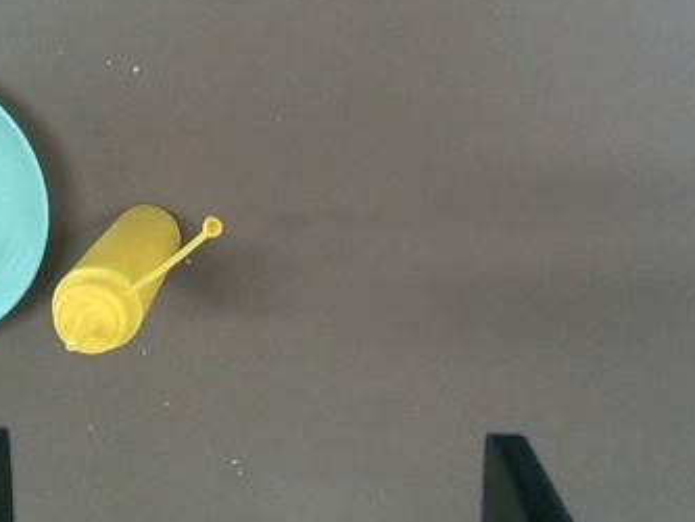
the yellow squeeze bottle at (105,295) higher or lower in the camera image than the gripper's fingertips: higher
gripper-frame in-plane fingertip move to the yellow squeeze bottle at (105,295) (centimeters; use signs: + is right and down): [-9.0, 3.9]
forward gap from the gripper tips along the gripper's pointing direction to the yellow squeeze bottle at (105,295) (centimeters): 24.6
